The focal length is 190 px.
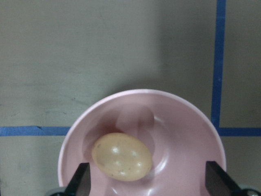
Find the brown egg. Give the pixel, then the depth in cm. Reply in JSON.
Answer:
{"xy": [122, 157], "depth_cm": 17.3}

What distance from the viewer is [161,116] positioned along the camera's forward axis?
0.19 metres

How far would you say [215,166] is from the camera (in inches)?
5.23

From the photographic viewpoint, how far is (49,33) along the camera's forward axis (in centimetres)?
19.2

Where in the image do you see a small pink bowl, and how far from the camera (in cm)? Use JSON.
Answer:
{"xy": [191, 122], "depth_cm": 16.4}

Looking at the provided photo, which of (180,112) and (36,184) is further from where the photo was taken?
(36,184)

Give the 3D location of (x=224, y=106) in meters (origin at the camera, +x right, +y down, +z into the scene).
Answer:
(0.099, 0.010, 0.204)

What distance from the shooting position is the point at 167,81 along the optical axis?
0.20 meters

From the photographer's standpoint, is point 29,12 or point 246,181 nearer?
point 29,12

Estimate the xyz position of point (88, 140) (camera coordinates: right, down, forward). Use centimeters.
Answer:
(-4.3, 4.2, 18.6)

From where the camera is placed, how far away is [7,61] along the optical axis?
194 mm

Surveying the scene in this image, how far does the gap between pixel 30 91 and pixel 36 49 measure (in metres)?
0.04

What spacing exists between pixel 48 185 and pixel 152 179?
0.380ft

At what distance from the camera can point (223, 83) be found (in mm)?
202

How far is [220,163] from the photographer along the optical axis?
154mm

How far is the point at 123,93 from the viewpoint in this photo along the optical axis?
144 mm

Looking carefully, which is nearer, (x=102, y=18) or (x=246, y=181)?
(x=102, y=18)

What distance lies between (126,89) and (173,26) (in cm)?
8.1

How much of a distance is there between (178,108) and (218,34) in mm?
97
